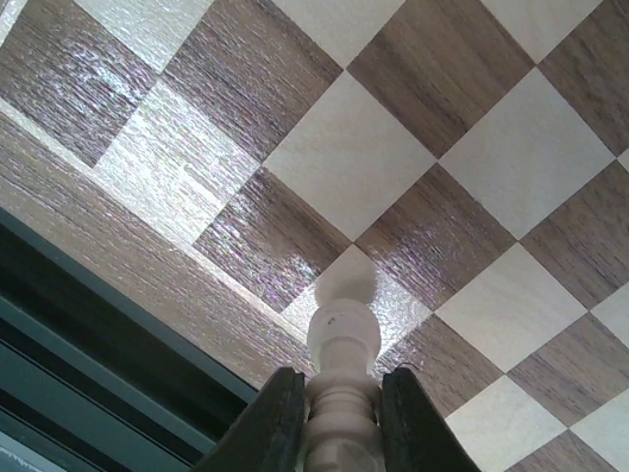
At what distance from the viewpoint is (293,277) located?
0.13m

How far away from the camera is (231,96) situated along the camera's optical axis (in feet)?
0.36

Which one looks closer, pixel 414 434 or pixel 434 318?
pixel 414 434

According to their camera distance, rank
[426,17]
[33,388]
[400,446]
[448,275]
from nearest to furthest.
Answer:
[400,446], [426,17], [448,275], [33,388]

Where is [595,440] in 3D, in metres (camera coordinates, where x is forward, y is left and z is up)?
(0.141, -0.088, -0.065)

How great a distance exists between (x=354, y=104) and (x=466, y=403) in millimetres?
95

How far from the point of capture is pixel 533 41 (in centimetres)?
9.8

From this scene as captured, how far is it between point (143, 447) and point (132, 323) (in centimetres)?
5.3

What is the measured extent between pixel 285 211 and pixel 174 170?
2.9cm

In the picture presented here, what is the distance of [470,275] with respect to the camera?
122 millimetres

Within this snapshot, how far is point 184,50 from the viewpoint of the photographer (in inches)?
4.17

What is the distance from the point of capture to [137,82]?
11.0cm

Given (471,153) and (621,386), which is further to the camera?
(621,386)

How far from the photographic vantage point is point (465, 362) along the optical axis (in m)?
0.13

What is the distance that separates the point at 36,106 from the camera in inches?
4.50

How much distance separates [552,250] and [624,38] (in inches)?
2.03

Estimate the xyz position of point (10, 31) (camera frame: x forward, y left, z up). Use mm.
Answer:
(108, 69, 46)

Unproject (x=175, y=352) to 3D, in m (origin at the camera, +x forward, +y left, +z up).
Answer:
(0.187, 0.054, -0.046)

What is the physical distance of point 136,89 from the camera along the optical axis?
111 mm

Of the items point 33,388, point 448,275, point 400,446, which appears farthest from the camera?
point 33,388

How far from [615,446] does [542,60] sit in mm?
123

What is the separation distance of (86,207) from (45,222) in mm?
13

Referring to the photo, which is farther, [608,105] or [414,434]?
[608,105]
